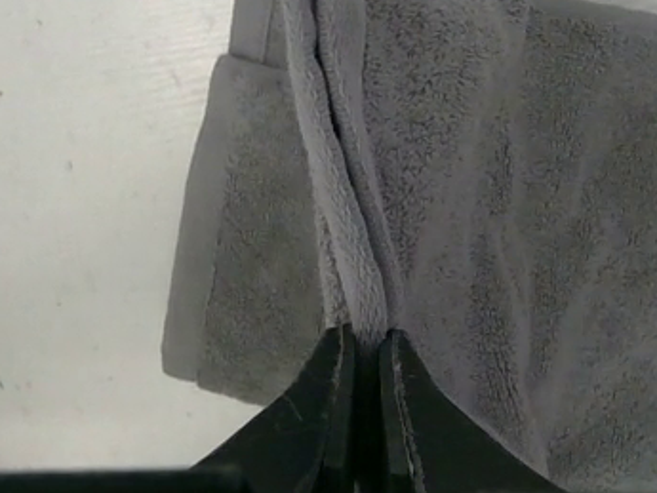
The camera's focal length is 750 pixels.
Q1. From the viewpoint of this shot, is the spot at <221, 265> under 50 cm away? (yes/no)
A1. Yes

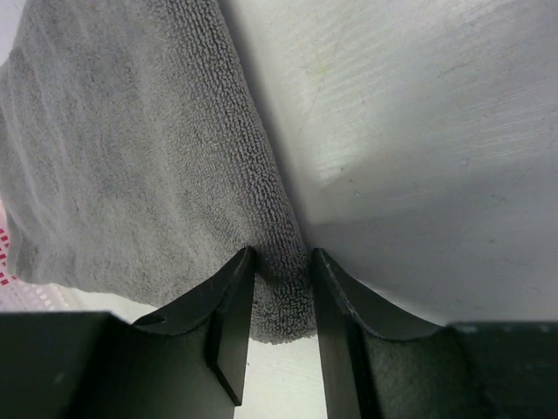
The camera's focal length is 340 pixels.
Q2. From the viewpoint of this shot, is the spot at <379, 202> under 7.1 cm away? (yes/no)
A2. No

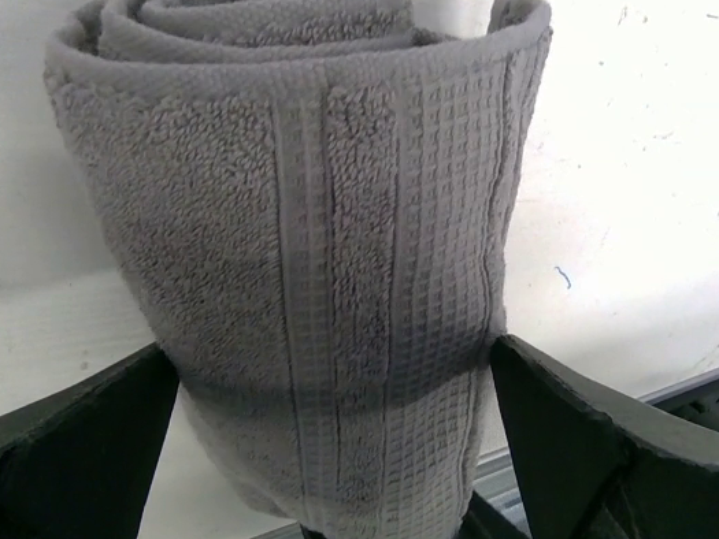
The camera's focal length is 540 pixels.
Q3. From the viewpoint of this shot, is the spot at <647, 431> under 3 cm away? (yes/no)
A3. No

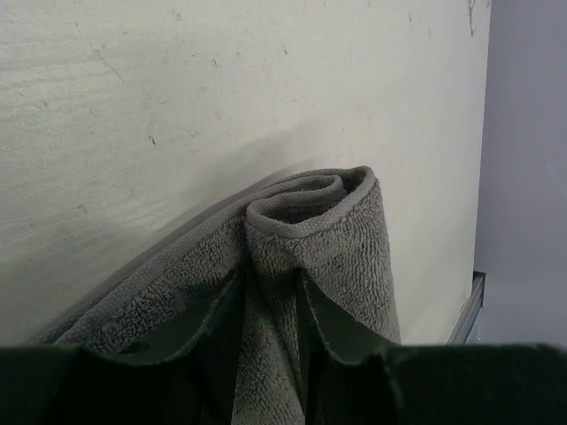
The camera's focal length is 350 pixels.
Q4. From the viewpoint of this shot, is the spot at <536, 286> under 100 cm away? (yes/no)
A4. Yes

